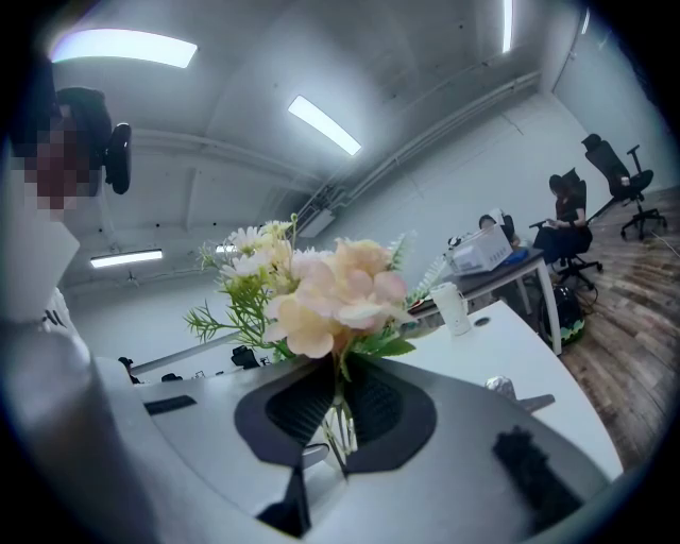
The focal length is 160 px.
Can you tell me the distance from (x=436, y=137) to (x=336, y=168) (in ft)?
6.483

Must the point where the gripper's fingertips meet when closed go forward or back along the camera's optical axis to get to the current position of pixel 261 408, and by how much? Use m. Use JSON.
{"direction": "back", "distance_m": 0.052}

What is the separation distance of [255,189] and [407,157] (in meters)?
2.770

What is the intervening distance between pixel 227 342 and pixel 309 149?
4196 millimetres

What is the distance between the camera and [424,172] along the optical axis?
8.459 feet

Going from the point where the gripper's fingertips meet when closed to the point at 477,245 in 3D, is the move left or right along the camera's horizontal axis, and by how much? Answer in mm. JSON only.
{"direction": "right", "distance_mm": 870}

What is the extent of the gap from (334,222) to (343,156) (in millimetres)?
1539

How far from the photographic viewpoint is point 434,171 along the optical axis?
2.479 meters

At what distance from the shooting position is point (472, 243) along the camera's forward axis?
0.870m

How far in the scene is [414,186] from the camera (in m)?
2.729

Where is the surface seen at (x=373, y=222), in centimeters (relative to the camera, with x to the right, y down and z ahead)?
(69.3, -107.1, 330.9)

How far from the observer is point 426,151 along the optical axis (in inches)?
97.02

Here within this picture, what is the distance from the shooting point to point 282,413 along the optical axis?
60 mm

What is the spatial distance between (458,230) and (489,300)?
5.044 feet

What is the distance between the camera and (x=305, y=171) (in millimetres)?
2598

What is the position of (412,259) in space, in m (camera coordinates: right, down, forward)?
(1.399, -0.250, 2.969)

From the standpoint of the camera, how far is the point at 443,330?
0.576 meters

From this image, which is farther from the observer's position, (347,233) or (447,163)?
(347,233)

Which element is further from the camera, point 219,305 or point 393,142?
point 219,305

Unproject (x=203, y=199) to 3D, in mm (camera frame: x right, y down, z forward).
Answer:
(-2239, -1196, 2001)

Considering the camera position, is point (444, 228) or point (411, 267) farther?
point (411, 267)

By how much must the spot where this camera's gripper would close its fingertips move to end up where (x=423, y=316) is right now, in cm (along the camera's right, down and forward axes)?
(60.4, 26.3, 96.2)

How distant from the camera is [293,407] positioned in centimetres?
6.5

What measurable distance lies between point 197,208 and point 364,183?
2.999 meters

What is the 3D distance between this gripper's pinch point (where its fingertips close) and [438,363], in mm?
477
